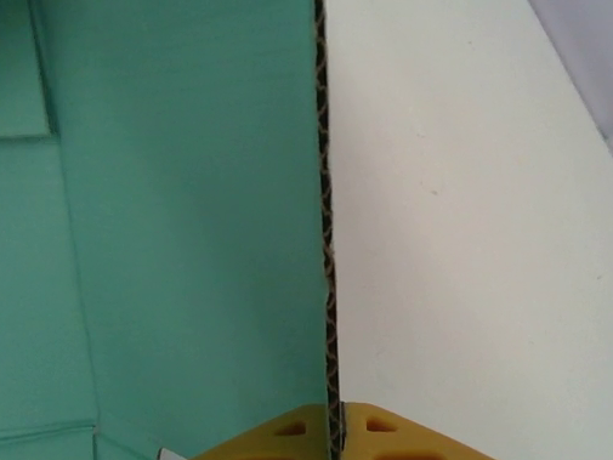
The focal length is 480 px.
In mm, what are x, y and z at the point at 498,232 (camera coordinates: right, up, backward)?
(128, -2, -308)

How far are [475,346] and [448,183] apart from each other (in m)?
0.102

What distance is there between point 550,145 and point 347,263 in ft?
0.756

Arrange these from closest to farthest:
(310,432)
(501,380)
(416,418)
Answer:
(310,432)
(416,418)
(501,380)

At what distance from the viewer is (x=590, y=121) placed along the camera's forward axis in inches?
16.27

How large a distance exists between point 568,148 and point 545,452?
0.241m

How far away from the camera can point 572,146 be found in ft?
1.262

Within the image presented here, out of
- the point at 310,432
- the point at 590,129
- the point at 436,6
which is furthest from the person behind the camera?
the point at 590,129

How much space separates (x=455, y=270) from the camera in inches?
11.03

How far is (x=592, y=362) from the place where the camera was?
32.0cm

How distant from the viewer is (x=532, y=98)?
374 mm

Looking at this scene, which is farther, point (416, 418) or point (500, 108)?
point (500, 108)

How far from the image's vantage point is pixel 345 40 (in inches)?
11.36

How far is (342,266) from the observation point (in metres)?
0.242

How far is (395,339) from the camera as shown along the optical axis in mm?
245

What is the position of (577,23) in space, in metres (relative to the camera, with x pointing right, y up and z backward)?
(0.251, 0.192, -0.429)

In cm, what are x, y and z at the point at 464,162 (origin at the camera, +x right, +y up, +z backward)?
(10.5, 4.5, -31.1)

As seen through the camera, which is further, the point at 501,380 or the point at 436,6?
the point at 436,6

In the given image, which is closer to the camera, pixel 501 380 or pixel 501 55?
pixel 501 380

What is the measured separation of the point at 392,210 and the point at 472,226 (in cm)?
6.5

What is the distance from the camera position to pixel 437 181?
11.56 inches

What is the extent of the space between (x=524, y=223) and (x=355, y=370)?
17.8cm

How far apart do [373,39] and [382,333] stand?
0.183m
